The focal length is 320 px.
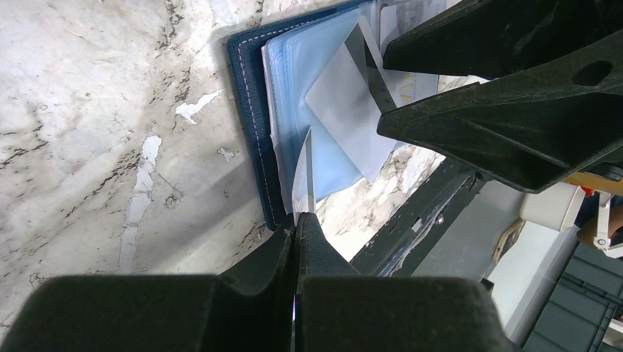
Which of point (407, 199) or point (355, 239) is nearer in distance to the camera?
point (355, 239)

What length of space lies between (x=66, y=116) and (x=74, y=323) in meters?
0.09

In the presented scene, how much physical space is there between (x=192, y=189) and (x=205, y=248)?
0.109 ft

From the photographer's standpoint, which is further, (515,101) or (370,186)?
(370,186)

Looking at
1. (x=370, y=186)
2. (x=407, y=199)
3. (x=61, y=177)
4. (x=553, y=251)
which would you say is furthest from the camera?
(x=553, y=251)

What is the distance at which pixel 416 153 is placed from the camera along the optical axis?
269 millimetres

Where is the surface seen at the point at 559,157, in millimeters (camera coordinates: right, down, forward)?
(101, -9, 130)

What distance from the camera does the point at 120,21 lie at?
0.317 feet

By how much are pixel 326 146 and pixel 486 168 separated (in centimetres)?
7.9

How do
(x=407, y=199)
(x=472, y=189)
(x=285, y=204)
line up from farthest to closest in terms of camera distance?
(x=472, y=189), (x=407, y=199), (x=285, y=204)

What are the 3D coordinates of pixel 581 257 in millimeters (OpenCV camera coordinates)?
(1819, 525, 2146)

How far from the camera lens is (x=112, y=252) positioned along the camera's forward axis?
0.399ft

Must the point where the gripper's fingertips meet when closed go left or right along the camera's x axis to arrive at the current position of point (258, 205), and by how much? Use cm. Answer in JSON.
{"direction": "left", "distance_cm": 2.2}

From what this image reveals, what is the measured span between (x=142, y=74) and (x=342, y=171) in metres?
0.11

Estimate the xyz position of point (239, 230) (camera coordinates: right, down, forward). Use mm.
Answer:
(-39, 26, 163)

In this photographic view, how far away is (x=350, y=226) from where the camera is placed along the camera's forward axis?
0.787 feet

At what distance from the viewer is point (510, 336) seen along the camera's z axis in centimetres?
197.5

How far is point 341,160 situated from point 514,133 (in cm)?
8.5

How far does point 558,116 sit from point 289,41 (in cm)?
11.0

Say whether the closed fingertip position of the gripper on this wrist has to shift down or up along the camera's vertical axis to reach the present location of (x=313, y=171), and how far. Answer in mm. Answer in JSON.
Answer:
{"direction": "up", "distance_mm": 23}

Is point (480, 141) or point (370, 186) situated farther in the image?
point (370, 186)

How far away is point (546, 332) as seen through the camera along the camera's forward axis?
1.93 metres

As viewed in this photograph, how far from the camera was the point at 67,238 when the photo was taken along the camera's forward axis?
10.9 cm

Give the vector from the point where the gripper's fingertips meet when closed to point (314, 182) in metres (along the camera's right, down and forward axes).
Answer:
(0.007, -0.017, 0.023)

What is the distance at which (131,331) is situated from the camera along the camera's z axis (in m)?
0.03

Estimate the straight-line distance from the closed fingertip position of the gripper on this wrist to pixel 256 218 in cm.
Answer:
3.1

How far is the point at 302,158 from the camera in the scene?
0.503ft
